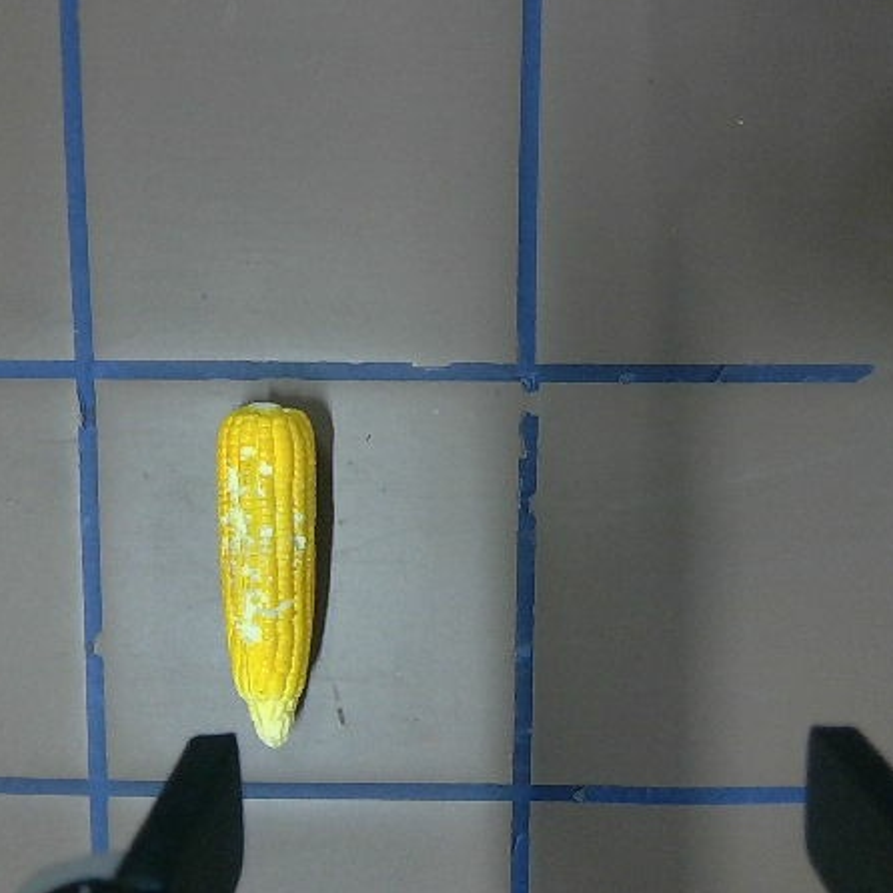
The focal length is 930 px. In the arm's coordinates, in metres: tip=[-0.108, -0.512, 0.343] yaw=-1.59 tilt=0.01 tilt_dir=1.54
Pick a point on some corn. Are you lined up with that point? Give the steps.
Corn: at (267, 437)
Going straight down, the gripper lands at: (474, 459)
Gap right in the image ~ -0.104 m
Gap up in the image ~ 0.017 m
Image right, in the arm's axes = (cos(yaw), sin(yaw)) = (cos(-1.59), sin(-1.59)) = (-0.019, -1.000)
Image up, in the arm's axes = (-sin(yaw), cos(yaw)) = (1.000, -0.019)
Move = gap right * image right + gap up * image up = -0.104 * (-0.019, -1.000) + 0.017 * (1.000, -0.019) = (0.019, 0.104) m
Target = tip + move = (-0.108, -0.512) + (0.019, 0.104) = (-0.089, -0.408) m
Distance to move = sqrt(0.019**2 + 0.104**2) = 0.106 m
Lined up (within 0.02 m)? 0.106 >= 0.02, so no
